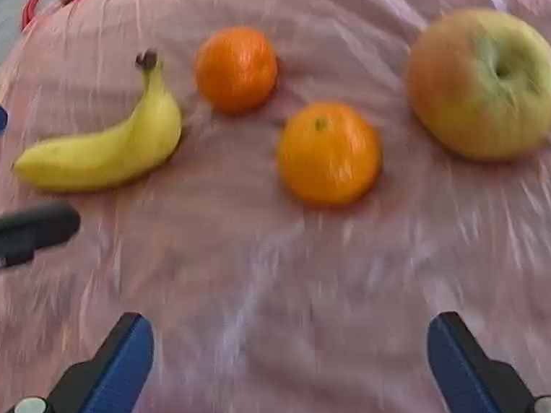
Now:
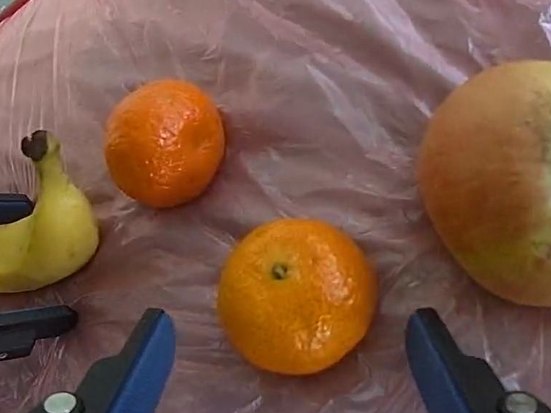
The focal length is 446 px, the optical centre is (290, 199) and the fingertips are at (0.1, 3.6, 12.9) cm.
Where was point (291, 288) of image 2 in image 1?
[327, 135]
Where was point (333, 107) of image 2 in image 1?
[352, 50]
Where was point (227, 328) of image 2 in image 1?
[281, 172]
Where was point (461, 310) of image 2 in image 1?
[436, 167]
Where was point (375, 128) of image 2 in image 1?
[379, 63]
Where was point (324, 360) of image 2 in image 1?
[347, 189]
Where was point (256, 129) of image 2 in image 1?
[299, 65]
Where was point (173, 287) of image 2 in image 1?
[238, 165]
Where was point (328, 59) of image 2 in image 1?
[348, 21]
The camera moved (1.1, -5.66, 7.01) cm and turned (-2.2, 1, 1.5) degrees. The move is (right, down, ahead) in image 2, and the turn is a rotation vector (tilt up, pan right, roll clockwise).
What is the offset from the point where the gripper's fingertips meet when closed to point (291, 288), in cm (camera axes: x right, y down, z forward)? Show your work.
In image 1: (327, 135)
Lens distortion: small
With the camera's turn undone = (327, 135) rotated by (2.2, -1, -1.5) degrees = (317, 117)
Shift in y = 117 − 288 = -171 px
Pixels from centre = 117 − 199 = -82 px
Depth = (focal length × move down − pixels from centre × move ahead) / shift = (446 × (-5.66) − (-82) × 7.01) / (-171) = (-2524.36 − (-574.82)) / (-171) = -1949.54 / (-171) = 11.4 cm
Right of the camera = (x − centre x) × depth / focal length = (291 − 290) × 11.4 / 446 = 0.0 cm
Down from the camera = (y − centre y) × depth / focal length = (288 − 199) × 11.4 / 446 = 2.3 cm
Offset = (right, down, depth) − fingertips = (0.0, 2.3, 11.4) − (0.1, 3.6, 12.9) = (-0.1, -1.3, -1.5) cm
Is that point where the fingertips would close? maybe
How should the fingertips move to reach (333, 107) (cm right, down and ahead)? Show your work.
In image 1: (352, 50)
Lens distortion: too large to triangulate
Depth by eye ≈ 15.1 cm
Right of the camera = (x − centre x) × depth / focal length = (333 − 290) × 15.1 / 446 = 1.5 cm
Down from the camera = (y − centre y) × depth / focal length = (107 − 199) × 15.1 / 446 = -3.1 cm
Offset = (right, down, depth) − fingertips = (1.5, -3.1, 15.1) − (0.1, 3.6, 12.9) = (1.4, -6.7, 2.2) cm
Is that point where the fingertips would close? no
